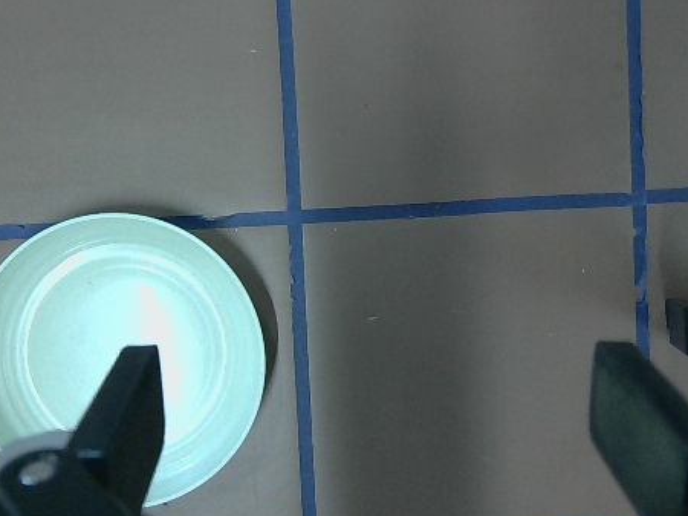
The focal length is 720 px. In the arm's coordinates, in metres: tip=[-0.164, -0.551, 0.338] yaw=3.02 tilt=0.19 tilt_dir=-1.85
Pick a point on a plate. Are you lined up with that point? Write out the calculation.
Plate: pixel (103, 282)
Going straight down, the gripper lands at: (338, 235)
Offset right in the image: about -0.162 m
Offset up in the image: about -0.029 m
Image right, in the arm's axes = (cos(yaw), sin(yaw)) = (cos(3.02), sin(3.02)) = (-0.993, 0.121)
Image up, in the arm's axes = (-sin(yaw), cos(yaw)) = (-0.121, -0.993)
Move = offset right * image right + offset up * image up = -0.162 * (-0.993, 0.121) + (-0.029) * (-0.121, -0.993) = (0.164, 0.009) m
New position = tip + move = (-0.164, -0.551) + (0.164, 0.009) = (0.000, -0.542) m
Distance to move = sqrt(0.164^2 + 0.009^2) = 0.164 m
Lined up (within 0.02 m)? 0.164 >= 0.02, so no
